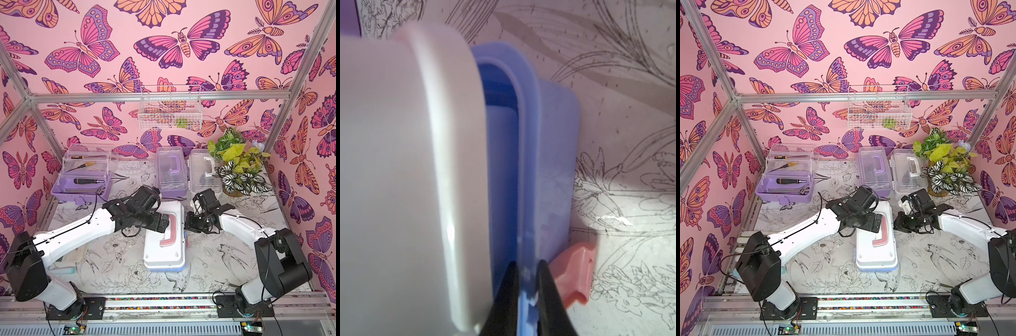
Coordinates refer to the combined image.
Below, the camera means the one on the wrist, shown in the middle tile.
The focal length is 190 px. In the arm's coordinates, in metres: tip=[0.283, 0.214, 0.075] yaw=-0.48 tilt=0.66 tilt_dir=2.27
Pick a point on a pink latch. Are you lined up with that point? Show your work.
Pink latch: at (575, 267)
Where the gripper would land if lowered vertically: (528, 272)
Error right in the picture ≈ 0.009 m
Error up in the picture ≈ -0.020 m (measured parallel to the ground, though from here the point appears above the landing spot)
Picture right, in the arm's axes = (cos(yaw), sin(yaw)) = (cos(-0.48), sin(-0.48)) = (0.887, -0.462)
Picture up, in the arm's axes = (-sin(yaw), cos(yaw)) = (0.462, 0.887)
Move = error right × picture right + error up × picture up = 0.009 × (0.887, -0.462) + (-0.020) × (0.462, 0.887) = (-0.001, -0.022) m
Goal = tip + move = (0.283, 0.214) + (-0.001, -0.022) = (0.282, 0.192) m
Distance to move = √((-0.001)² + (-0.022)²) = 0.022 m
Lined up (within 0.02 m)? 0.022 ≥ 0.02, so no
